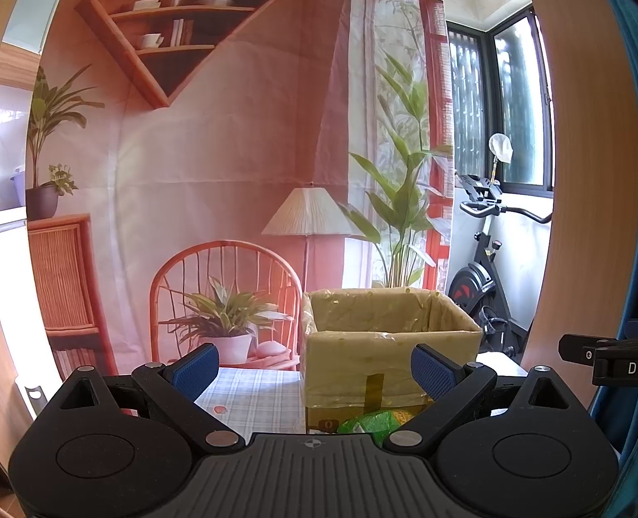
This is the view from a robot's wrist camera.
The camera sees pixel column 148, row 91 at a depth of 570 millimetres.
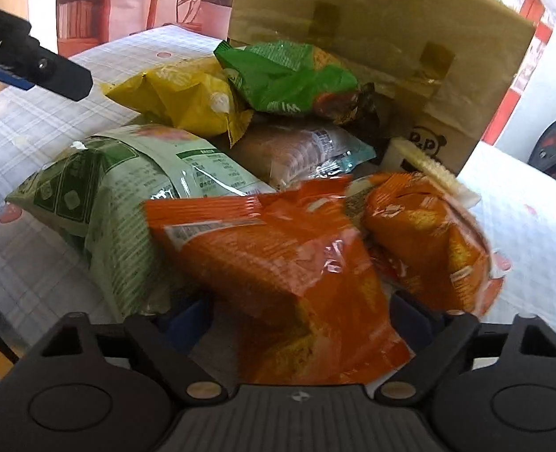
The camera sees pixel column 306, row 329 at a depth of 109 millimetres.
